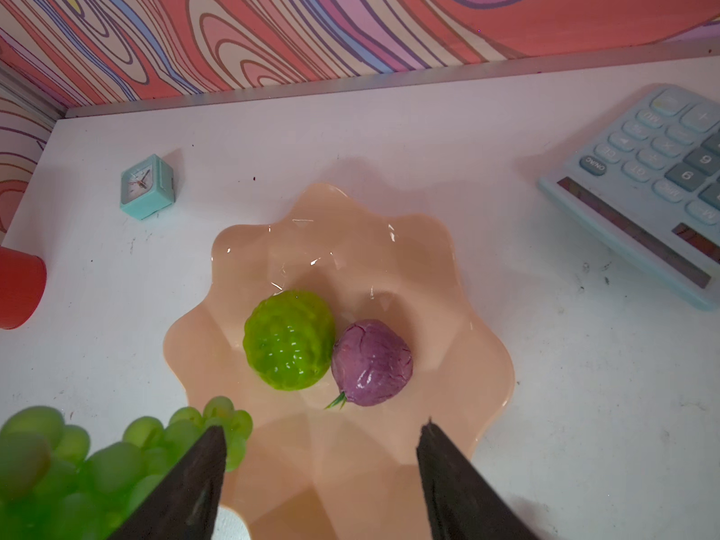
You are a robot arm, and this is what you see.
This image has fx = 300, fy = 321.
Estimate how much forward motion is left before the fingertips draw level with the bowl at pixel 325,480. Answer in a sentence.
The remaining forward travel before the fingers are even with the bowl at pixel 325,480 is 72 mm.
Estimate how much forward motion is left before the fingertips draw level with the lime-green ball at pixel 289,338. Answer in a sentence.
The remaining forward travel before the fingers are even with the lime-green ball at pixel 289,338 is 111 mm.
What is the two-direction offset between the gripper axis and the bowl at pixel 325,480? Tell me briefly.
Go 4 mm to the right and 145 mm down.
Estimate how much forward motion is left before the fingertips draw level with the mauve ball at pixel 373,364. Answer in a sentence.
The remaining forward travel before the fingers are even with the mauve ball at pixel 373,364 is 89 mm.
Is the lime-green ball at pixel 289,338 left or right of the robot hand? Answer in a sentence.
To reach the lime-green ball at pixel 289,338, the hand has to go left.
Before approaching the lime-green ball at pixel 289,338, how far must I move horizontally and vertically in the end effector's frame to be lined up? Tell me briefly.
Go 22 mm to the left and 52 mm down.
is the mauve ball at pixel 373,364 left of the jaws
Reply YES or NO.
NO
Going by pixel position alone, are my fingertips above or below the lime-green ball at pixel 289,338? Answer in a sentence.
In the image, the fingertips are below the lime-green ball at pixel 289,338.
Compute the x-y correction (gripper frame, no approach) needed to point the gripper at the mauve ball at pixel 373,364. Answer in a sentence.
The gripper should go 35 mm to the right and 55 mm down.
